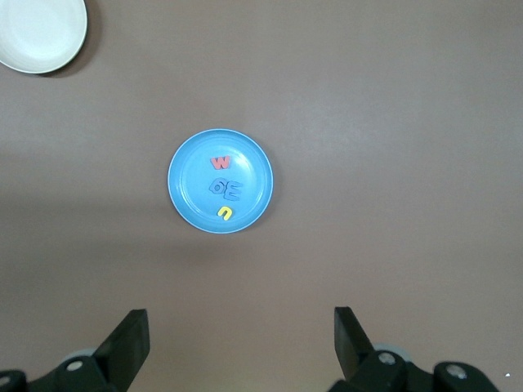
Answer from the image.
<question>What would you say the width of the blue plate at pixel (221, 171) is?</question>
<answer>About 19.7 centimetres</answer>
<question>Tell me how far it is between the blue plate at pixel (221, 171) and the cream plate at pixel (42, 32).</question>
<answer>About 41.5 centimetres</answer>
